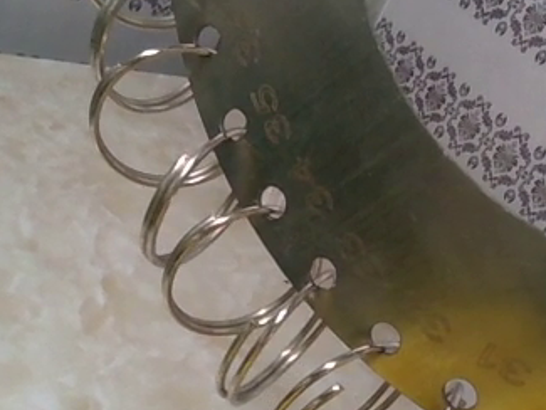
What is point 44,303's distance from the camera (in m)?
0.386

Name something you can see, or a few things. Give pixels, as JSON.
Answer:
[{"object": "keyring", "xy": [494, 209]}]

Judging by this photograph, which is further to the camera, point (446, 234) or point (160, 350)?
point (160, 350)

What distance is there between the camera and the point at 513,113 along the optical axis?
26.69 inches

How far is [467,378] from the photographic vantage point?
0.263 ft

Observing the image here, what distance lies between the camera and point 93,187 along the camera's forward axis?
0.492m

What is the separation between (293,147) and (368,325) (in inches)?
1.00

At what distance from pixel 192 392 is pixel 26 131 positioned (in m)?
0.253

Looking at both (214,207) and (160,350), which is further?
(214,207)

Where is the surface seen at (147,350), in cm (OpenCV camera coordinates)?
(-7.0, 8.3, 38.3)

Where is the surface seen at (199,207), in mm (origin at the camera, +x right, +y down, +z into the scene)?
(-56, 2, 522)

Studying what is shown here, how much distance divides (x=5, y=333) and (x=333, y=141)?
1.054ft

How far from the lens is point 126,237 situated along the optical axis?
459 mm

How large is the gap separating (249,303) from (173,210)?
0.327 feet

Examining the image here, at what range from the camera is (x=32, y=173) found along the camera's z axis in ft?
1.570

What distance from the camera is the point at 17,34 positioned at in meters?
0.660

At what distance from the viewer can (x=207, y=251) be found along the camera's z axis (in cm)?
47.8

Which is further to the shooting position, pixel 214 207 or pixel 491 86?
pixel 491 86
